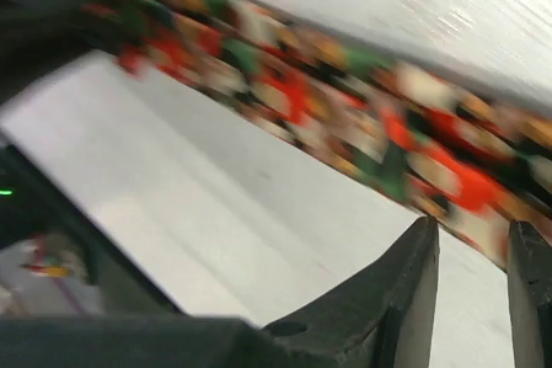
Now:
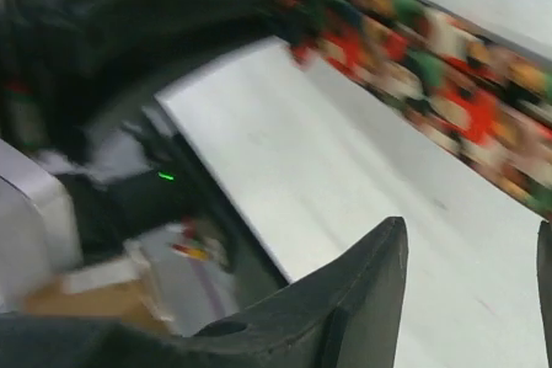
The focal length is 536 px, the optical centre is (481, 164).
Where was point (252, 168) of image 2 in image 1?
[97, 178]
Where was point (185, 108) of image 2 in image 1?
[17, 127]
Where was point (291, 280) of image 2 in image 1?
[162, 289]
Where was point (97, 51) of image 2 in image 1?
out of view
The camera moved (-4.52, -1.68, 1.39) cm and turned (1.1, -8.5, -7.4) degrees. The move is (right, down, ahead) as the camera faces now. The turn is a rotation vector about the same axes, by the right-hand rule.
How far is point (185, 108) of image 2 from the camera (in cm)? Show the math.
Match in image 1: (17, 127)
Lens distortion: too large to triangulate
Depth ≈ 49.1 cm
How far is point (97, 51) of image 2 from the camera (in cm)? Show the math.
Match in image 1: out of view, so can't triangulate
Depth ≈ 18.1 cm
